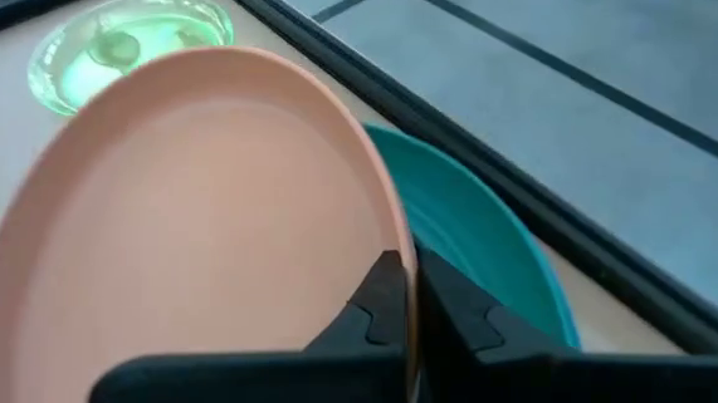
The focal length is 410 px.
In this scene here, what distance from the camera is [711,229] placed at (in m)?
0.956

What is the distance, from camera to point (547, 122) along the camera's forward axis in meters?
1.184

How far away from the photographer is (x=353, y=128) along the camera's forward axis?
0.113m

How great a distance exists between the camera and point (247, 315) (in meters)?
0.137

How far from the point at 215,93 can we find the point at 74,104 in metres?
0.231

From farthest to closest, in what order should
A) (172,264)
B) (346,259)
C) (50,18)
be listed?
(50,18), (172,264), (346,259)

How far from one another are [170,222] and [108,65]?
25.6cm

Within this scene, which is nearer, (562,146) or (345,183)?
(345,183)

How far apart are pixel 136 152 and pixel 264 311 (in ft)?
0.289

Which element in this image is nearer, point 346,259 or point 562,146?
point 346,259

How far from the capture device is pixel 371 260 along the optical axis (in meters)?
0.119

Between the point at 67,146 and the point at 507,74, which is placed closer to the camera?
the point at 67,146

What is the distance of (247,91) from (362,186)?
0.059 metres

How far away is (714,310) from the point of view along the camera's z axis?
0.192 meters

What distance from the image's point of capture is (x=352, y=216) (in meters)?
0.124

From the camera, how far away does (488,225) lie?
206 mm

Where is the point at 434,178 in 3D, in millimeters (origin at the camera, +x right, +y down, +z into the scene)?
(41, -12, 224)

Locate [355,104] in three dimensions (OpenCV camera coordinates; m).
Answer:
(-0.002, -0.070, 0.299)

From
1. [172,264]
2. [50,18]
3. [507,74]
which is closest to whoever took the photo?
[172,264]

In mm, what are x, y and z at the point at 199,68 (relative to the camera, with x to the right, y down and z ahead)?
(-58, -48, 151)

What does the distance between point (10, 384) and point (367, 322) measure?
0.165 m

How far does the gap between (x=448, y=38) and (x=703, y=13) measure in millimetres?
1074

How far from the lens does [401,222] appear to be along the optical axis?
0.098 meters
